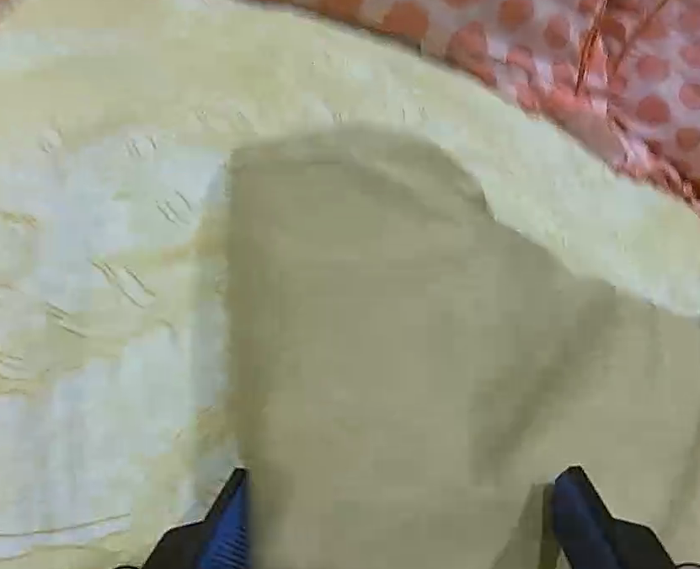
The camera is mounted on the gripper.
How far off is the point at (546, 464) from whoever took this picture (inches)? It's roughly 5.8 in from the lens.
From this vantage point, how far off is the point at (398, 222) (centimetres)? Maybe 19.5 cm.
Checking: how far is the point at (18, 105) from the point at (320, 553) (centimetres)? Approximately 19.5 cm.
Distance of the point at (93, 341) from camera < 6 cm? no
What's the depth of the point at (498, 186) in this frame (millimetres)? 258 mm or so.
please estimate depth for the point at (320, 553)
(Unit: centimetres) Estimated at 11.1 cm.
